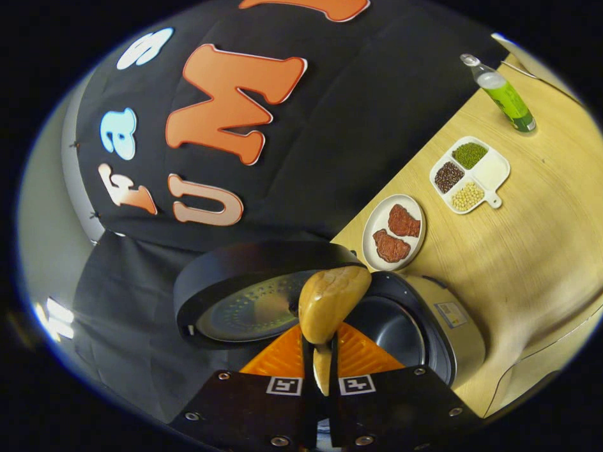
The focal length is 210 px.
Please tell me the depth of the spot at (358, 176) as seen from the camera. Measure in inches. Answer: 22.2 inches
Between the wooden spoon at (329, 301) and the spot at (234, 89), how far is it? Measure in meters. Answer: 0.512 meters
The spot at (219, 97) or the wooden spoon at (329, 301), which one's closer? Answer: the wooden spoon at (329, 301)
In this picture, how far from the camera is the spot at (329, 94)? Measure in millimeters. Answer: 373 millimeters
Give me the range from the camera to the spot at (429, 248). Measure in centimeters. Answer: 36.5 centimeters
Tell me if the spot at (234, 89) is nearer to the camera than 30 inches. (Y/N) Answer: Y
